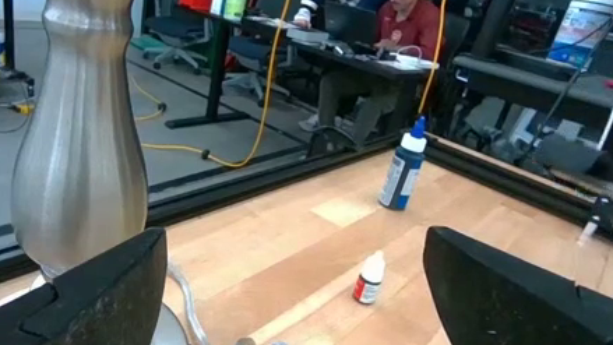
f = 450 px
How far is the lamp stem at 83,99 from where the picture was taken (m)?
approximately 0.153 m
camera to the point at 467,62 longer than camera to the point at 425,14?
no
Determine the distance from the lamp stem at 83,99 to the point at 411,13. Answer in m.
approximately 2.346 m
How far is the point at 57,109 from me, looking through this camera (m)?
approximately 0.152 m
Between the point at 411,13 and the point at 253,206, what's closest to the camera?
the point at 253,206
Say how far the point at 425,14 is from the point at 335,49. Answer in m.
approximately 0.543 m
